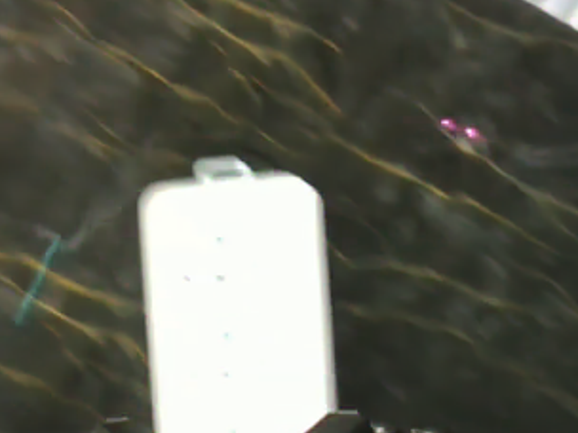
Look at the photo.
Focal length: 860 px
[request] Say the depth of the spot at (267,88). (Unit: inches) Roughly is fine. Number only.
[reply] 15
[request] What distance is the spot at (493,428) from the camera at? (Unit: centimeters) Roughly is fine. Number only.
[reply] 41
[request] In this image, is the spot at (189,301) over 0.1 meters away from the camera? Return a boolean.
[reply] true
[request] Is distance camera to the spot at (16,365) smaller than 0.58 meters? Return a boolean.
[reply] true
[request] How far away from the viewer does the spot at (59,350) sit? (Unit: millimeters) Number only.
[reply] 381
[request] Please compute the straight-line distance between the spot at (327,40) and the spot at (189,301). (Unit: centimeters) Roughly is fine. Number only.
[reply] 13
